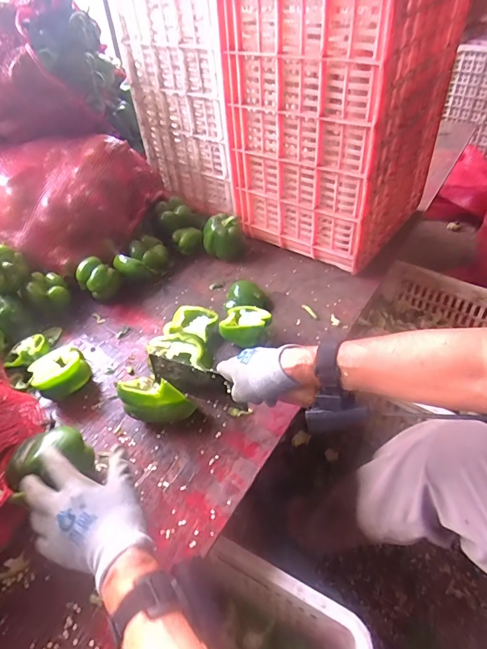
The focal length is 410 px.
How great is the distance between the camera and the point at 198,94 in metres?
0.815

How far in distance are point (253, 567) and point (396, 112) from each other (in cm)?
72.9

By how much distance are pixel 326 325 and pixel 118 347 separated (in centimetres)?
37.3

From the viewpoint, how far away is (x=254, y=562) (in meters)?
0.535

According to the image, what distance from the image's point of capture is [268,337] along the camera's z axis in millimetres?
682

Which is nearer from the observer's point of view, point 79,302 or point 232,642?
point 232,642

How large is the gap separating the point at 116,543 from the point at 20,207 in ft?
2.228

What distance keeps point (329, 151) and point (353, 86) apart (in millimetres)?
102

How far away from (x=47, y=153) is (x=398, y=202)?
749mm

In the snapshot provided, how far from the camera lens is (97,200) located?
2.691 ft

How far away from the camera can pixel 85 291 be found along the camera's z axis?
79.7cm

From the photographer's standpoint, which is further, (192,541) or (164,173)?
(164,173)

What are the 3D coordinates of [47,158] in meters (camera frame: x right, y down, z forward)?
(-0.419, -0.357, 0.859)

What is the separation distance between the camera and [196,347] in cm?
63.6

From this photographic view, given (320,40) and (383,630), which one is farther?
(383,630)

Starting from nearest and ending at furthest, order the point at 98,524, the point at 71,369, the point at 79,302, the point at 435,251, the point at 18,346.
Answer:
the point at 98,524 < the point at 71,369 < the point at 18,346 < the point at 79,302 < the point at 435,251

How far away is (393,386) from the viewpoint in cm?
42.7

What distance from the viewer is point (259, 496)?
2.631ft

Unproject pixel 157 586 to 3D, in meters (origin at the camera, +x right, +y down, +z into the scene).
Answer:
(-0.072, 0.217, 0.349)

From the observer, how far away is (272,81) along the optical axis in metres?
0.688

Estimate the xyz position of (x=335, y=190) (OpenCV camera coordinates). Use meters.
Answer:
(0.166, -0.243, 0.738)

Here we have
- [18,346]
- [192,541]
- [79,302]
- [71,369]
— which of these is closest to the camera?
[192,541]

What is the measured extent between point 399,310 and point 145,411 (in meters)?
0.692
